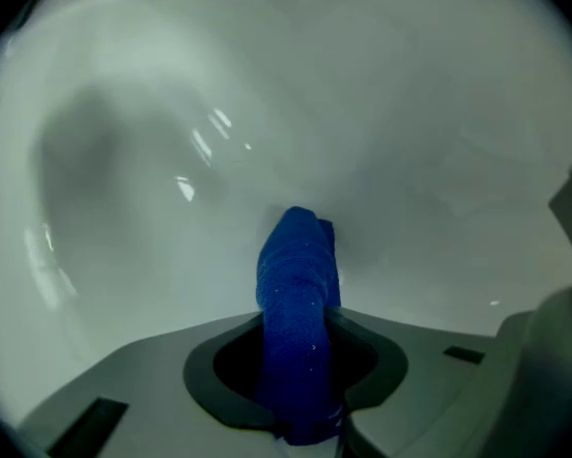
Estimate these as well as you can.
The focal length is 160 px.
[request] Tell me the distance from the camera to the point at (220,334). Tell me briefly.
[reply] Close to 6.6 centimetres.
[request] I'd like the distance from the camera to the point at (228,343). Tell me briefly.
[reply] 6.1 centimetres, roughly.
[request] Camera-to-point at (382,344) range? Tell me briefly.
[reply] About 5.2 centimetres from the camera.
